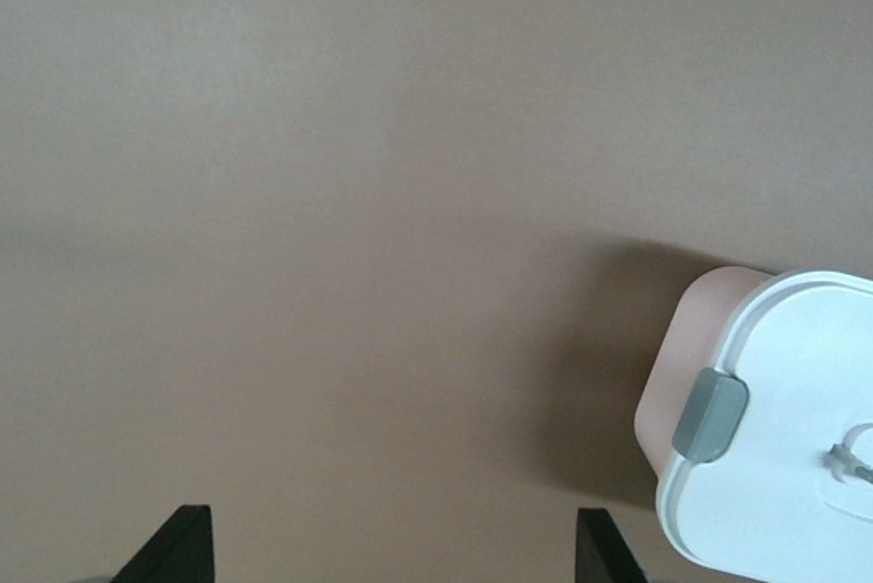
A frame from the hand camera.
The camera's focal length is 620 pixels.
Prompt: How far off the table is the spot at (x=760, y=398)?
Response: Measured up from the table, the spot at (x=760, y=398) is at 0.151 metres.

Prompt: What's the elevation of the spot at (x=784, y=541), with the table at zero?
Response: The spot at (x=784, y=541) is 0.148 metres above the table.

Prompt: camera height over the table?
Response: The lens's height over the table is 0.536 metres.

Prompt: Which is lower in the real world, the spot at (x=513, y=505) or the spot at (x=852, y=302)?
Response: The one that's lower is the spot at (x=513, y=505).

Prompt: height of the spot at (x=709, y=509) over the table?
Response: Measured up from the table, the spot at (x=709, y=509) is at 0.152 metres.

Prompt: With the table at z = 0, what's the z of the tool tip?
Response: The fingertips are 0.392 metres off the table.

